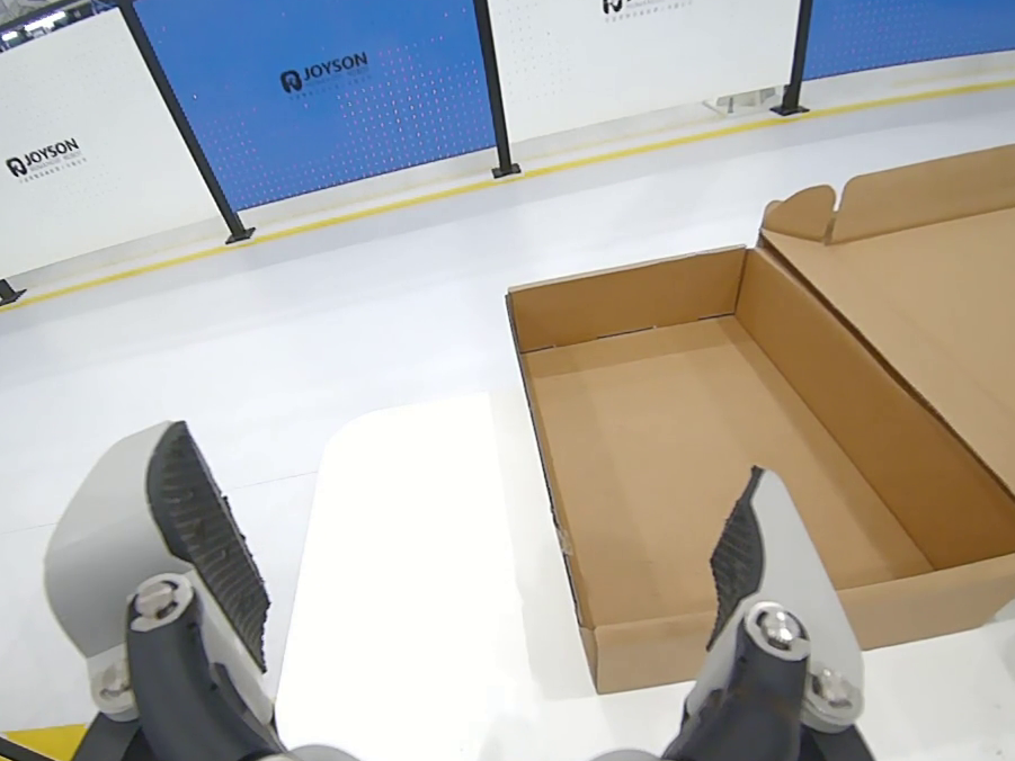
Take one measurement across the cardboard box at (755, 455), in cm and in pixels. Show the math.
Real span ~ 22.2 cm
Opposite edges: (551, 495), (938, 421)
Apparent span = sqrt((938 - 551)**2 + (495 - 421)**2) = 394 px
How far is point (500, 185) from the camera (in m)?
2.54
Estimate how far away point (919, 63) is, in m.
2.46
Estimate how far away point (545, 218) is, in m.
2.21
